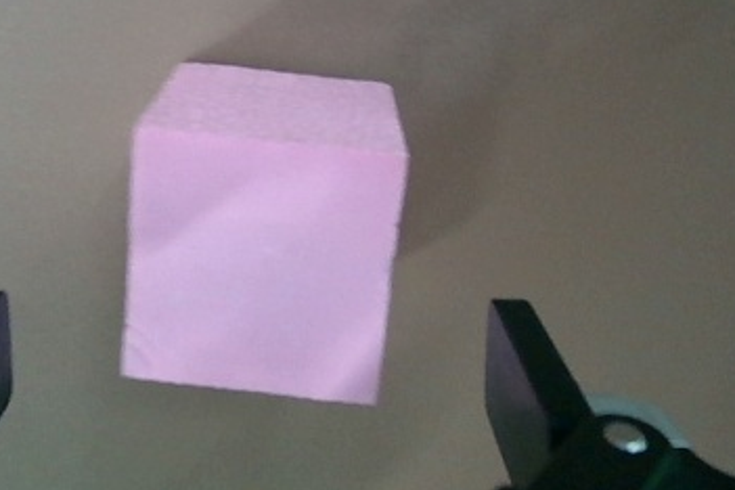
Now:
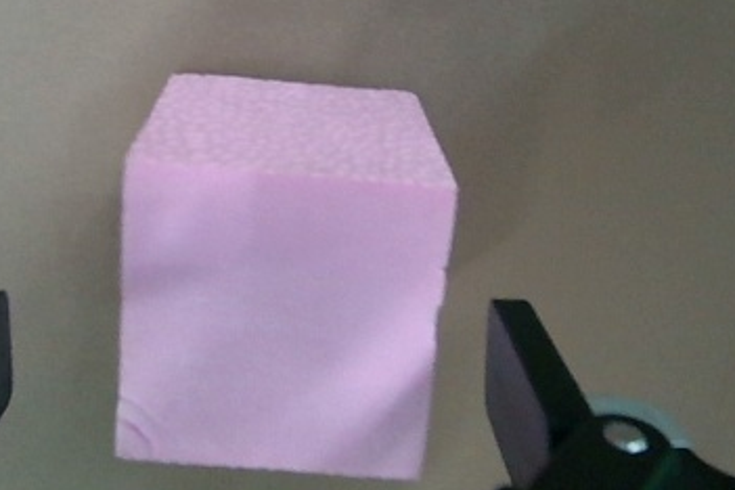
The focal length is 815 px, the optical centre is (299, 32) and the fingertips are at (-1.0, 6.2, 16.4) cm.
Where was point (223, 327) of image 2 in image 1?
[211, 269]
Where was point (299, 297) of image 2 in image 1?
[275, 244]
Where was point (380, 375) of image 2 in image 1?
[341, 310]
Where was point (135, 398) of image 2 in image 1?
[139, 327]
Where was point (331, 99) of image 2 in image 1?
[315, 86]
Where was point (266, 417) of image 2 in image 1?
[246, 344]
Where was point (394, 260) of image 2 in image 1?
[354, 215]
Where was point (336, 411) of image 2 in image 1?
[304, 339]
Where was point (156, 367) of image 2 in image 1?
[156, 301]
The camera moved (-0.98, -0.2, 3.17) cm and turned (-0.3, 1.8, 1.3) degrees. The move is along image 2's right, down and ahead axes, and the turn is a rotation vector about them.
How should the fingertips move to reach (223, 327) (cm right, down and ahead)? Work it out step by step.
Same point in image 1: (211, 269)
Lens distortion: small
With the camera's turn undone = (211, 269) rotated by (0.3, -1.8, -1.3) degrees = (191, 267)
Parallax in y = 267 − 327 = -60 px
Pixels from centre = 267 − 32 = 235 px
Depth = (focal length × move down − pixels from centre × move ahead) / parallax = (815 × (-0.2) − 235 × 3.17) / (-60) = (-163 − 744.95) / (-60) = -907.95 / (-60) = 15.1 cm
Right of the camera = (x − centre x) × depth / focal length = (223 − 299) × 15.1 / 815 = -1.4 cm
Down from the camera = (y − centre y) × depth / focal length = (327 − 32) × 15.1 / 815 = 5.5 cm
Offset = (right, down, depth) − fingertips = (-1.4, 5.5, 15.1) − (-1.0, 6.2, 16.4) = (-0.4, -0.7, -1.3) cm
Would the fingertips close on that exact spot? yes
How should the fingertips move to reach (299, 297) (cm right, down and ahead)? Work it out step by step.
Same point in image 1: (275, 244)
Lens distortion: small
With the camera's turn undone = (275, 244) rotated by (0.3, -1.8, -1.3) degrees = (254, 241)
Parallax in y = 241 − 297 = -56 px
Pixels from centre = 241 − 32 = 209 px
Depth = (focal length × move down − pixels from centre × move ahead) / parallax = (815 × (-0.2) − 209 × 3.17) / (-56) = (-163 − 662.53) / (-56) = -825.53 / (-56) = 14.7 cm
Right of the camera = (x − centre x) × depth / focal length = (299 − 299) × 14.7 / 815 = 0.0 cm
Down from the camera = (y − centre y) × depth / focal length = (297 − 32) × 14.7 / 815 = 4.8 cm
Offset = (right, down, depth) − fingertips = (0.0, 4.8, 14.7) − (-1.0, 6.2, 16.4) = (1.0, -1.4, -1.7) cm
Would the fingertips close on that exact spot? maybe
